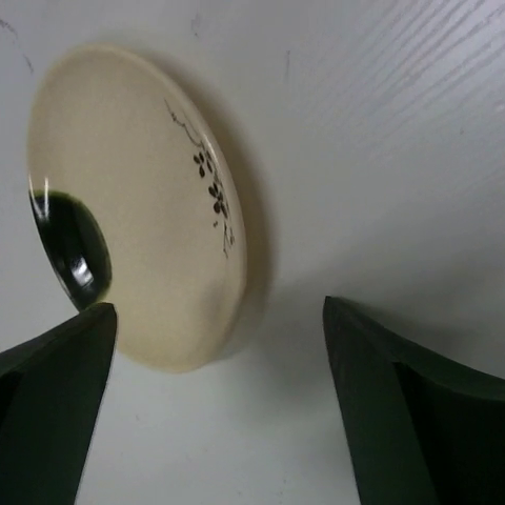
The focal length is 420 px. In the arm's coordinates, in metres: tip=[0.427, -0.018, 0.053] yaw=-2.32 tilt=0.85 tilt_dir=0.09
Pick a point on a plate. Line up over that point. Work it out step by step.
Plate: at (133, 197)
Spot straight below the gripper: (241, 297)
Gap right in the image ≈ -0.068 m
Gap up in the image ≈ 0.029 m
Image right, in the arm's axes = (cos(yaw), sin(yaw)) = (cos(-2.32), sin(-2.32)) = (-0.681, -0.732)
Image up, in the arm's axes = (-sin(yaw), cos(yaw)) = (0.732, -0.681)
Move = gap right × image right + gap up × image up = -0.068 × (-0.681, -0.732) + 0.029 × (0.732, -0.681) = (0.068, 0.030) m
Target = tip + move = (0.427, -0.018) + (0.068, 0.030) = (0.495, 0.012) m
Distance to move = √(0.068² + 0.030²) = 0.074 m
Lined up before moving (within 0.02 m)? 0.074 ≥ 0.02, so no
